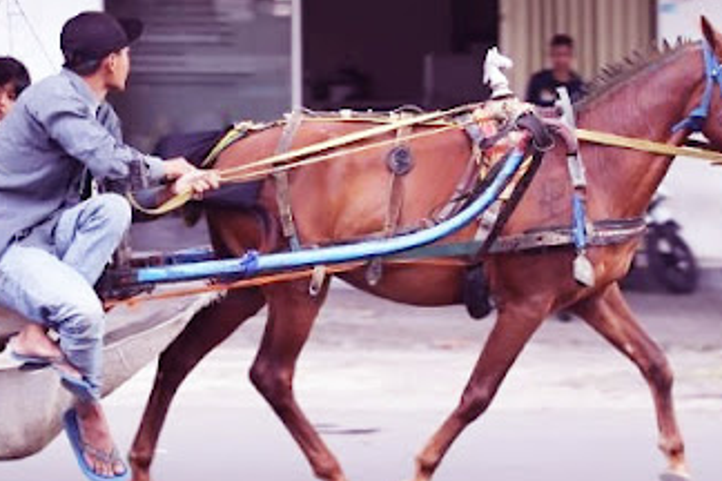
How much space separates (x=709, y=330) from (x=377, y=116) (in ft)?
18.9

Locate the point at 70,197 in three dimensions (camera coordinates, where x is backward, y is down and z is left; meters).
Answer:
(-6.60, -0.16, 1.08)

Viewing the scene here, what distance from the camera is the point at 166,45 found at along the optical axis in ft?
45.6

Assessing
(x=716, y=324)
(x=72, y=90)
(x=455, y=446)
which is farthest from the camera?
(x=716, y=324)

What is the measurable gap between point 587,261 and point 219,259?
142 centimetres

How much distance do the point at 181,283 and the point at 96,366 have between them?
0.62 metres

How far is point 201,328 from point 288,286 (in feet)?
1.76

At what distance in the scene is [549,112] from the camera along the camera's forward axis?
6.99m

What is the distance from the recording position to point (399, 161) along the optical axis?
22.9 feet

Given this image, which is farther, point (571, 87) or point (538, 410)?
point (571, 87)

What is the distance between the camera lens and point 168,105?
45.7ft

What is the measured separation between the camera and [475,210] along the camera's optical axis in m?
6.67

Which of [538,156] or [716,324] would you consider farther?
[716,324]

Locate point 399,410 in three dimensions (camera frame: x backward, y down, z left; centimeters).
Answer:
(-985, 93, -21)

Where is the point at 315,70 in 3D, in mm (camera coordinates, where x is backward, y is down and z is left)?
(-14364, -1370, 365)

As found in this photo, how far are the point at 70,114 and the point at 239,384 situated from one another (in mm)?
4485

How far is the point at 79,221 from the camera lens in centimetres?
641

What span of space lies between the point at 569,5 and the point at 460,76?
103 centimetres

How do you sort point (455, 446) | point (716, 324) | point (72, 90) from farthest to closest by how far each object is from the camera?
point (716, 324), point (455, 446), point (72, 90)

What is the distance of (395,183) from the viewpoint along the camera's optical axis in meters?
7.00

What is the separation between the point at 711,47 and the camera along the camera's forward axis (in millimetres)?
7092

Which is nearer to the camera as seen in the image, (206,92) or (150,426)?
(150,426)

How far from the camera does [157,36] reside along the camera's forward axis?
546 inches
